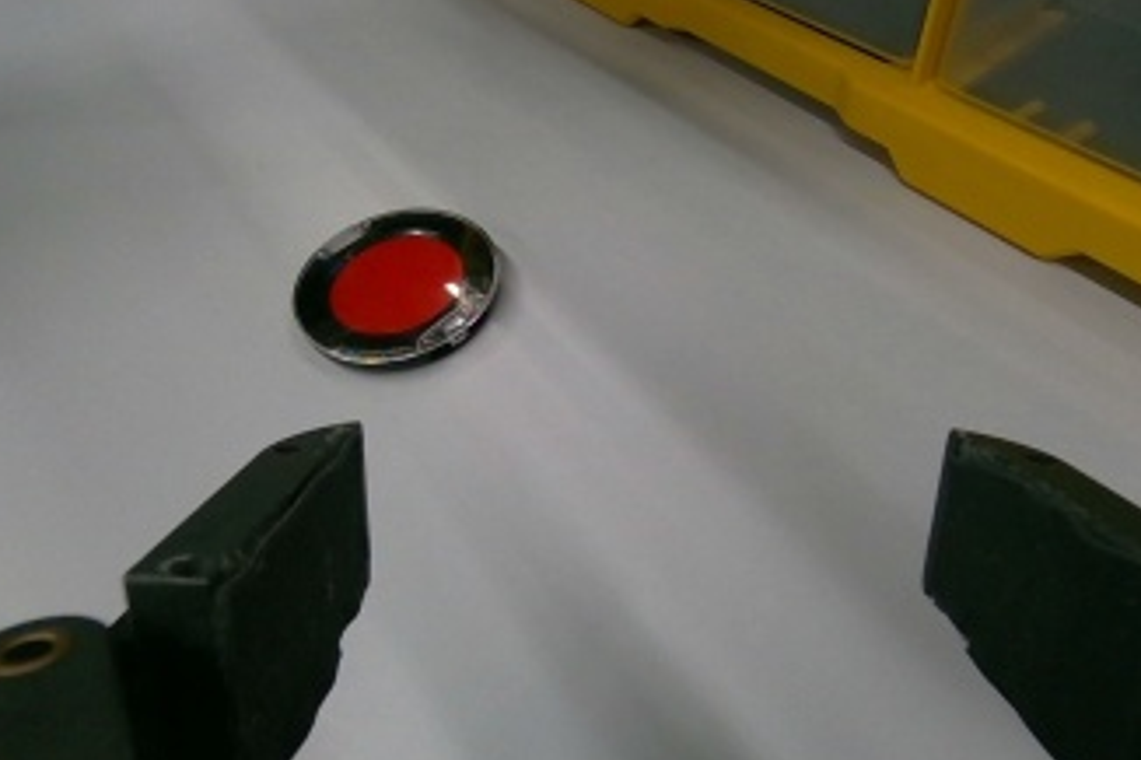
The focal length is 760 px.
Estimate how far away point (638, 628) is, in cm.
16.2
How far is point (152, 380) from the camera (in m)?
0.23
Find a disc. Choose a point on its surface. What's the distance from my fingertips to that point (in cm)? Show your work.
Where the fingertips would meet: pixel (633, 453), depth ≈ 11.2 cm
Disc: pixel (397, 285), depth ≈ 22.9 cm
Forward = object depth - fingertip depth = 22.9 - 11.2 = 11.7 cm
Right of the fingertips ≈ -6.2 cm
Down from the fingertips ≈ -4.4 cm
Distance = √(forward² + right² + down²) = √(11.7² + (-6.2)² + (-4.4)²) = 14.0 cm
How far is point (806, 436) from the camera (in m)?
0.18
